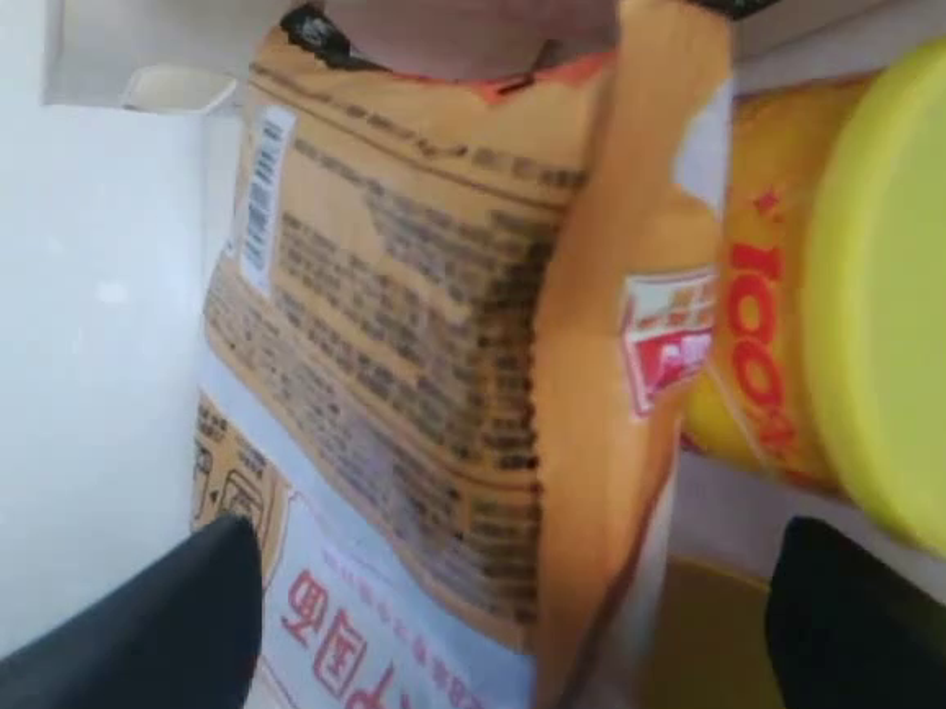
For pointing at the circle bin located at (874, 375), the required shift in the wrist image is up.
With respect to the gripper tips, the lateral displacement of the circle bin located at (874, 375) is 4 cm right.
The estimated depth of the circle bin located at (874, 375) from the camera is 10 cm.
